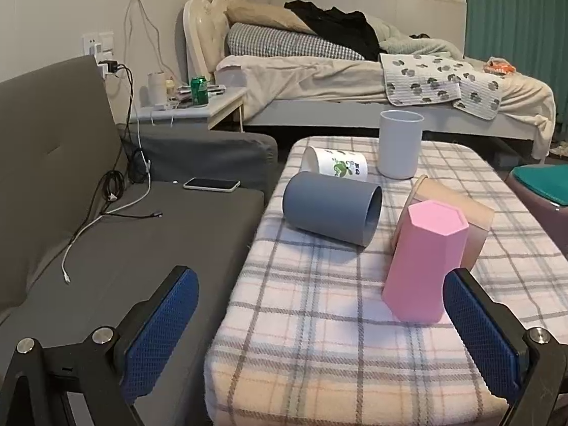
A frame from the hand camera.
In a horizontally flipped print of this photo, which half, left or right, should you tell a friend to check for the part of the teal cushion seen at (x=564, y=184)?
Left.
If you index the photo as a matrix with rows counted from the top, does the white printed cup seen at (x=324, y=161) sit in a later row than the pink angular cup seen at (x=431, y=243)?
No.
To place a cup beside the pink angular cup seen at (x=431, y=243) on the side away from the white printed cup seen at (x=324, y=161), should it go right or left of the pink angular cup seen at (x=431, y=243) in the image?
Right.
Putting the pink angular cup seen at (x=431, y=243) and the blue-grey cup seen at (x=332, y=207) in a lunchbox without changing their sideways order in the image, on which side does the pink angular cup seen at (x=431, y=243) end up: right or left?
Right.
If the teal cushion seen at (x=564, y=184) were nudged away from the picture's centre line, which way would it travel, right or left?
Right.
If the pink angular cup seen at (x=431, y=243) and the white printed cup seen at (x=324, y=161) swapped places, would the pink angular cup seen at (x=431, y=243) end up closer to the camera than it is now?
No.
